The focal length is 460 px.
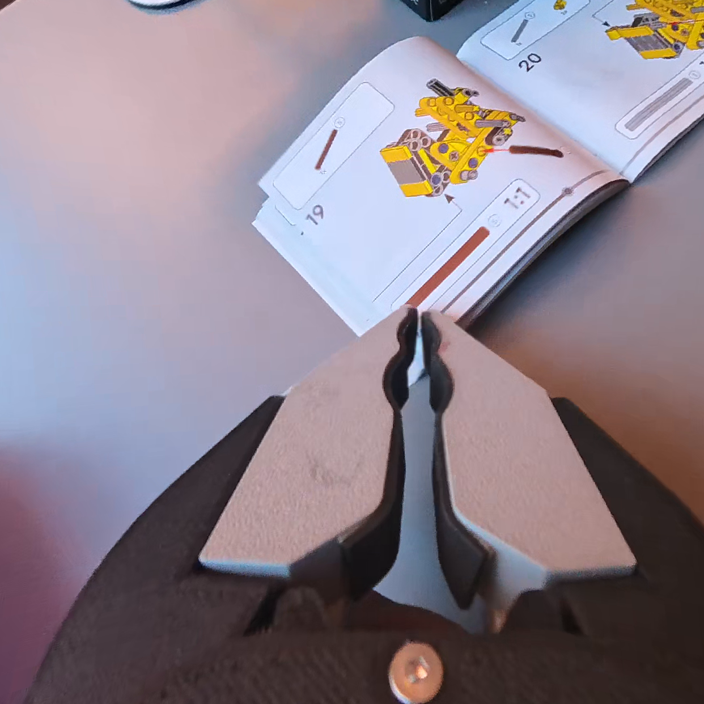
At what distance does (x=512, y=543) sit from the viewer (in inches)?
2.52

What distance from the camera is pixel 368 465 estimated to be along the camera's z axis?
8.0 cm

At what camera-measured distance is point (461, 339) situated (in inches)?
4.41

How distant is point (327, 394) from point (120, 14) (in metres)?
0.282

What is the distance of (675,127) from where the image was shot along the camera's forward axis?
0.165 meters

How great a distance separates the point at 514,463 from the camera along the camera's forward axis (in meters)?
0.076

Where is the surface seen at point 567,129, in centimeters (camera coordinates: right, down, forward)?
(8.8, -9.0, 17.4)

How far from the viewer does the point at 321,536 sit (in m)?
0.069

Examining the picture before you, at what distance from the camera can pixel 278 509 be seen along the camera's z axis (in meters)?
0.075

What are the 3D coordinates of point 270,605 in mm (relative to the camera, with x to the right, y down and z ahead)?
(-10, 34, 62)

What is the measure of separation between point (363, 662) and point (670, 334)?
0.150m

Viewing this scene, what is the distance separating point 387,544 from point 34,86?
302mm

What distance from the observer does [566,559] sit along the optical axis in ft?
0.199

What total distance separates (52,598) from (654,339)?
0.222 m

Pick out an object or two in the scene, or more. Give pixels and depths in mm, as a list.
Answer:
- grey table (84, 164): 237 mm
- instruction booklet (525, 117): 161 mm
